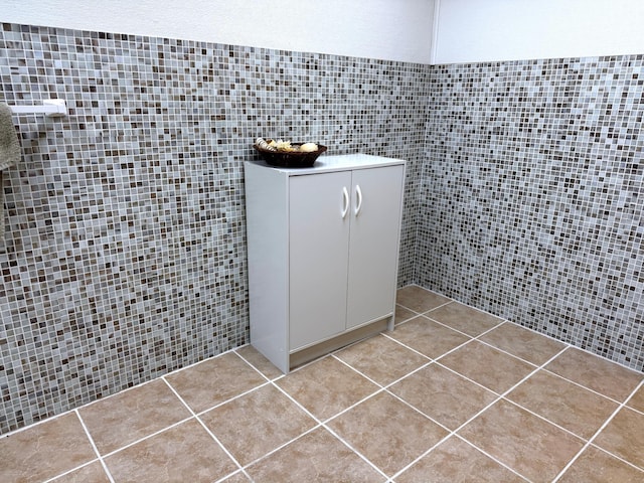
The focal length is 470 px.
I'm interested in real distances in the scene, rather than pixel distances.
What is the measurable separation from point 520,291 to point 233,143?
5.95 ft

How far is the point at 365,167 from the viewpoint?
222 cm

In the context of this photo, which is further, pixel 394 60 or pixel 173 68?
pixel 394 60

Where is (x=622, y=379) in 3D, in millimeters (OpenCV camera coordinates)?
(1434, 660, 2232)

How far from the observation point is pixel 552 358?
94.5 inches

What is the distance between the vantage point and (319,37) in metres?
2.34

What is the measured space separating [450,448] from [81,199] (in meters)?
1.70

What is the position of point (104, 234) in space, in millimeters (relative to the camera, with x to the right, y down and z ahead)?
(-882, -26, 1893)

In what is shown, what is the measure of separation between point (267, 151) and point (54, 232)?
90 cm

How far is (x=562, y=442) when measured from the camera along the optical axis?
5.95ft

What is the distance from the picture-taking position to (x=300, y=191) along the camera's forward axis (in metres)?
2.01

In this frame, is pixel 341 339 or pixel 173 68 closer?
pixel 173 68

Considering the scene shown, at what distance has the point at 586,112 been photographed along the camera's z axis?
2.30 meters

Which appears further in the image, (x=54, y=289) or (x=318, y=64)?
(x=318, y=64)

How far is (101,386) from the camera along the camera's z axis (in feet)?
6.63

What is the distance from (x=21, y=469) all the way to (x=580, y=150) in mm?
2756

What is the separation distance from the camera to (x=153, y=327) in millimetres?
2115

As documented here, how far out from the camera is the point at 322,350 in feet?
7.78

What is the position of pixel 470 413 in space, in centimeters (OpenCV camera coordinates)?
(62, 72, 197)

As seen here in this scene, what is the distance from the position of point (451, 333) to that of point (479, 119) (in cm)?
125

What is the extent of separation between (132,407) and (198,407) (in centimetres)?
28

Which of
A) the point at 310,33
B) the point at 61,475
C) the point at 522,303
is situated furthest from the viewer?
the point at 522,303

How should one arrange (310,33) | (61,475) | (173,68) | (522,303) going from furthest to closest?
(522,303)
(310,33)
(173,68)
(61,475)
